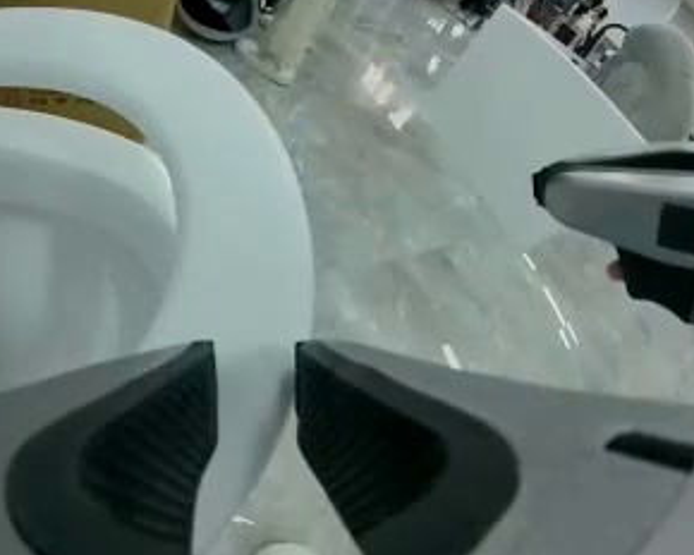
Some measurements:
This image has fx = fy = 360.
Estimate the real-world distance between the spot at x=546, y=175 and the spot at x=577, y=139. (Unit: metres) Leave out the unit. 1.249
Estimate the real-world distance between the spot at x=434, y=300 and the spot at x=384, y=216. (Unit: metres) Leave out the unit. 0.272
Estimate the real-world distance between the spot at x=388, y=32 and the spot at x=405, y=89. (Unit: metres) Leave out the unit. 0.682
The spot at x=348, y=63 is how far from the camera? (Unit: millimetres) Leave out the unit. 1418
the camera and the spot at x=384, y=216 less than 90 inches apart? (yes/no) yes
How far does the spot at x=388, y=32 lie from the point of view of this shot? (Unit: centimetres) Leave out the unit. 190.1
